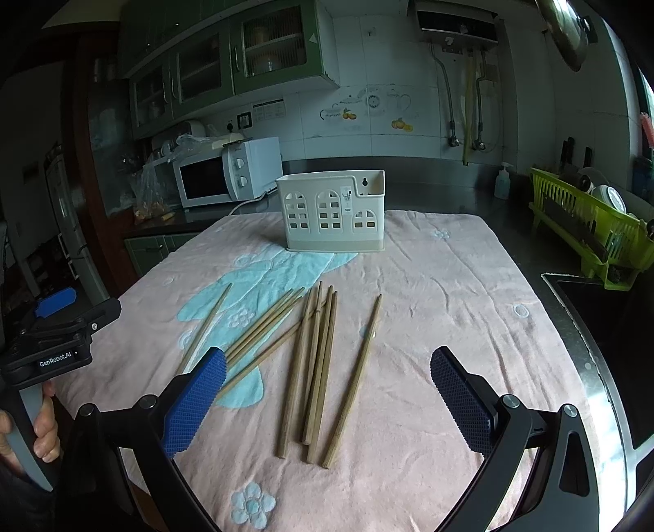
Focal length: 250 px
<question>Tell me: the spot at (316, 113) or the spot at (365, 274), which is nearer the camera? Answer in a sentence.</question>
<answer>That would be the spot at (365, 274).</answer>
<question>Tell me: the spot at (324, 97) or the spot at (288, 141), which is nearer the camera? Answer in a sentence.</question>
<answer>That would be the spot at (324, 97).</answer>
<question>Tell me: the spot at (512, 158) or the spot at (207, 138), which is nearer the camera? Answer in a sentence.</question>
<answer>That would be the spot at (512, 158).</answer>
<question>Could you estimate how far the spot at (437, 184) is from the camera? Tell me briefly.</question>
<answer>Somewhere near 41.3 inches.</answer>
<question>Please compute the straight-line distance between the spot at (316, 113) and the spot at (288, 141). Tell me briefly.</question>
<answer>8.1 inches</answer>
